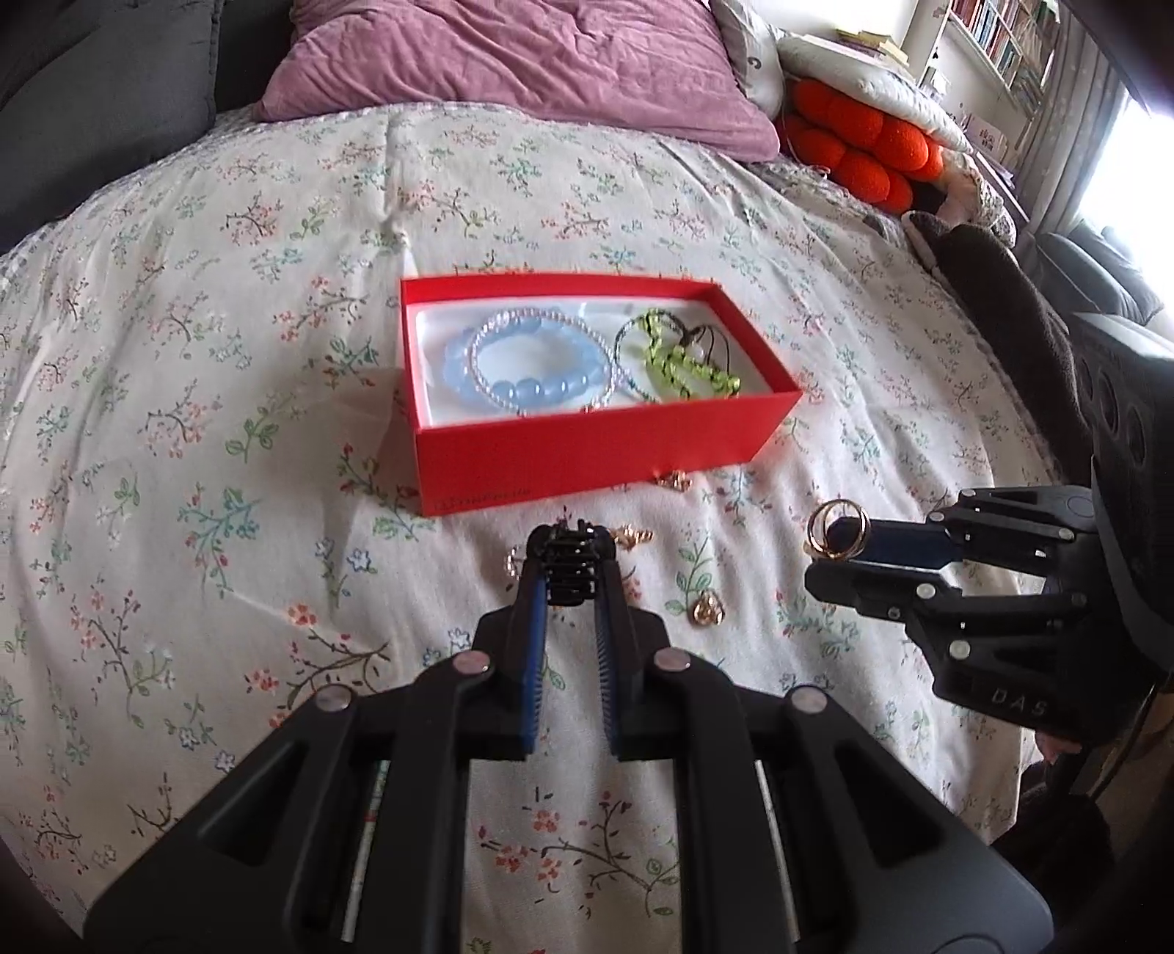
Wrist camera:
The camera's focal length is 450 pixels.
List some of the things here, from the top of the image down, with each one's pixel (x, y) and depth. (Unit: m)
orange cushion: [814, 147], 0.648 m
orange cushion: [859, 172], 0.628 m
orange cushion: [899, 200], 0.651 m
light blue bead bracelet: [593, 366], 0.196 m
red box: [492, 463], 0.166 m
small gold earring: [708, 610], 0.186 m

